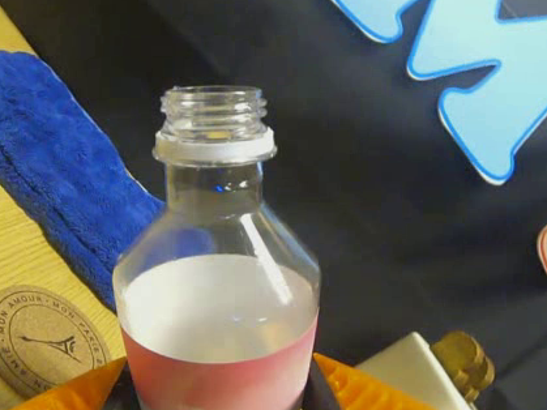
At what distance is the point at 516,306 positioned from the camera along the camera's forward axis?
0.512m

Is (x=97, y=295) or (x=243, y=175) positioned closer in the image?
(x=243, y=175)

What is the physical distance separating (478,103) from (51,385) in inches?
21.15

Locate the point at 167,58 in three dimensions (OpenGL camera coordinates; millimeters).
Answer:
(-132, 213, -491)

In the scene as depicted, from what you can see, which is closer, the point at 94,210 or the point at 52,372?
the point at 52,372

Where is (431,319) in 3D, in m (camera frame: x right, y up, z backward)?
(0.218, -0.176, -0.523)

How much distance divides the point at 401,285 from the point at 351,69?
31.2cm

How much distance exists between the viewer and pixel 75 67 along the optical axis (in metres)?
0.503

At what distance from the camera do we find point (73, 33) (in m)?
0.497

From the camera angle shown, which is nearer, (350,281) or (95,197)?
(95,197)

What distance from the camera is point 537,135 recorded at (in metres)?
0.472

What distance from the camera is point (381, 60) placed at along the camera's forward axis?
18.57 inches

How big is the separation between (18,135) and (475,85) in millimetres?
511

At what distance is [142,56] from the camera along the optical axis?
0.493 m

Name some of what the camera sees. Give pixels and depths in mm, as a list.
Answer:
- bottle [218, 315]: 99 mm
- coaster [42, 340]: 197 mm

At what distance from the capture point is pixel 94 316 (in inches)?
10.17

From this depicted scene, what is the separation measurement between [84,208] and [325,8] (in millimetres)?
390

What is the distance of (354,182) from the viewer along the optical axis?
0.500 meters
